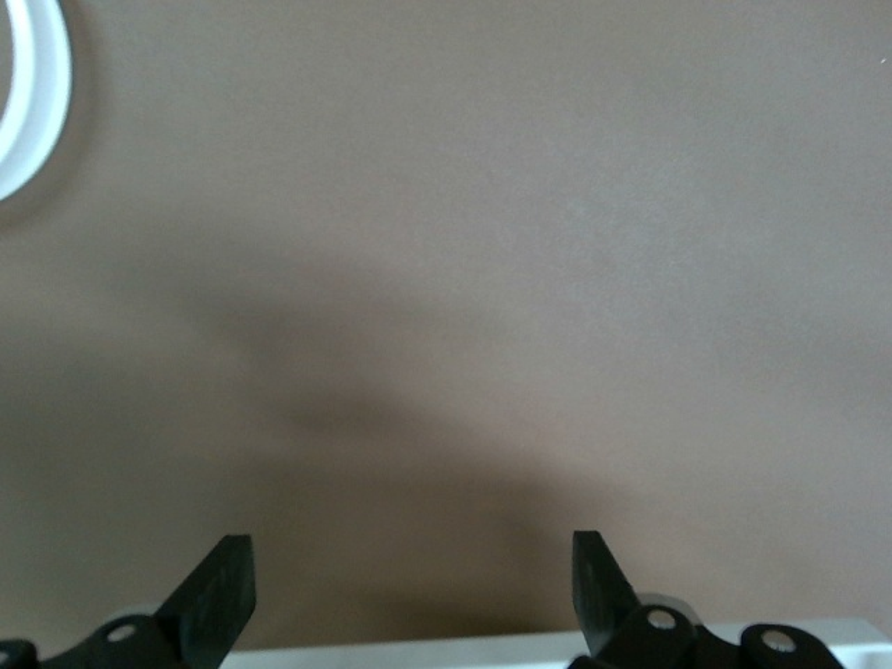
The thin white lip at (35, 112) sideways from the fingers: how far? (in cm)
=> left: 18.4
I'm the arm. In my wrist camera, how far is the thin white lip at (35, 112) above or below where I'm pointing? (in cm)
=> up: 16.1
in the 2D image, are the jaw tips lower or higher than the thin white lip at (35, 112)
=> lower
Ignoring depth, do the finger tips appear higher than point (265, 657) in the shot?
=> yes
